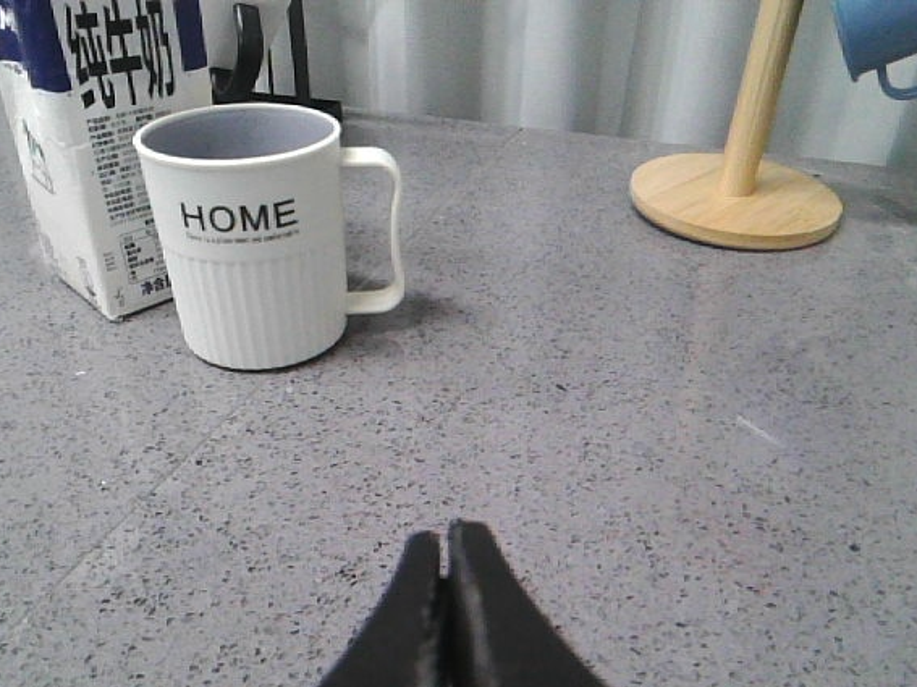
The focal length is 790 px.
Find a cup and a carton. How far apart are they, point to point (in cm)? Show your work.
Cup: at (266, 230), depth ≈ 31.4 cm
Carton: at (83, 154), depth ≈ 33.9 cm
Gap in the image plane ≈ 8.9 cm
Depth gap = 33.9 - 31.4 = 2.5 cm
Straight-line distance = √(gap in the image plane² + depth gap²) = √(8.9² + 2.5²) = 9.2 cm
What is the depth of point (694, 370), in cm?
36.1
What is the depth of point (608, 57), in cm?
67.6
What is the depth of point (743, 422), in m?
0.330
